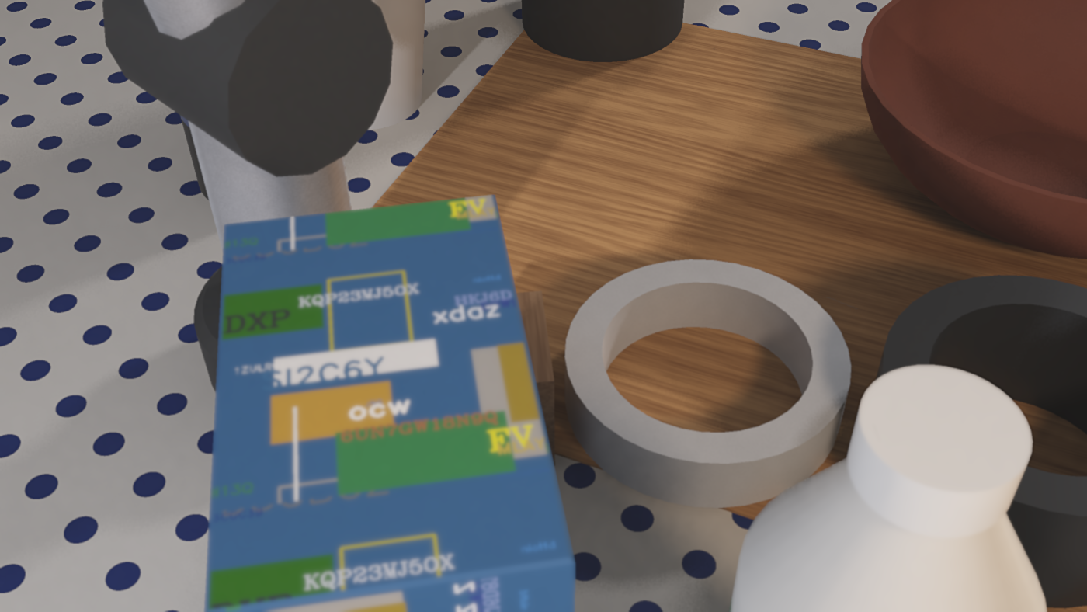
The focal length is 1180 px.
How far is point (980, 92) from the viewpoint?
569 mm

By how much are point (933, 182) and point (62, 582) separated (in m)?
0.353

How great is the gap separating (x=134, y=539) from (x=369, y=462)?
227 millimetres

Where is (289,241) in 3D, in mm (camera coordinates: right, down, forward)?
(-55, -14, 254)

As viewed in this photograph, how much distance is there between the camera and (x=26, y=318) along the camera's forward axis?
18.98 inches

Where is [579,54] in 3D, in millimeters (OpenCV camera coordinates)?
(19, -131, 615)

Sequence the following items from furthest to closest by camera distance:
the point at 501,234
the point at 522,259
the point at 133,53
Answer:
the point at 522,259, the point at 133,53, the point at 501,234

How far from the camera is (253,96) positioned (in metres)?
0.334

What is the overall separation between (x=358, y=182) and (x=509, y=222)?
7.8 centimetres

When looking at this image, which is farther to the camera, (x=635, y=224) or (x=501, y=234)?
(x=635, y=224)

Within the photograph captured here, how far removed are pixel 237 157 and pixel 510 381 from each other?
7.09 inches

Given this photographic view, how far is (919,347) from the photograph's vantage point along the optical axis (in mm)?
395

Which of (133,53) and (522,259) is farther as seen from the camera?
(522,259)

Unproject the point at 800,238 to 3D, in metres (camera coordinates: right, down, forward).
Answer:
(0.111, -0.029, 0.511)

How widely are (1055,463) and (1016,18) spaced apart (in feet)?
0.822

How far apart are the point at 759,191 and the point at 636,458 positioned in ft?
0.596

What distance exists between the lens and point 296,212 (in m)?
0.385

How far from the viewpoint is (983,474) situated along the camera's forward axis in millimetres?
204

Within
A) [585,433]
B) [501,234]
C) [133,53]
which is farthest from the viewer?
[585,433]

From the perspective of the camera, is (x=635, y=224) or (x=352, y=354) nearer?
(x=352, y=354)

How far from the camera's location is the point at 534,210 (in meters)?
0.527

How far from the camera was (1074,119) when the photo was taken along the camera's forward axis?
563 millimetres

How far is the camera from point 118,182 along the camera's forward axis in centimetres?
54.8
